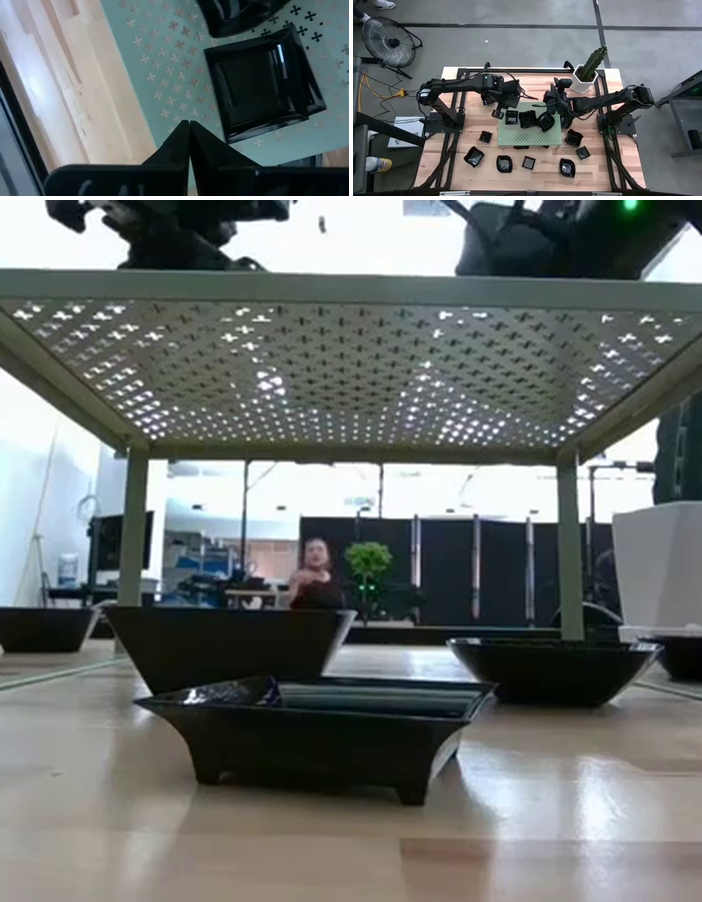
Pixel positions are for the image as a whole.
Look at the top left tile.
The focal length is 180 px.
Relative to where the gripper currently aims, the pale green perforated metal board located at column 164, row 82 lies 0.8 inches to the left and 0.8 inches up.
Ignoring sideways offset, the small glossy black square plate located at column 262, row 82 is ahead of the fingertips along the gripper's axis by 1.4 inches.
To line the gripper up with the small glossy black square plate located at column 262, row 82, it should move 2.2 inches to the right and 0.9 inches up.
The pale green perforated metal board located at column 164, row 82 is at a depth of 5.7 inches.
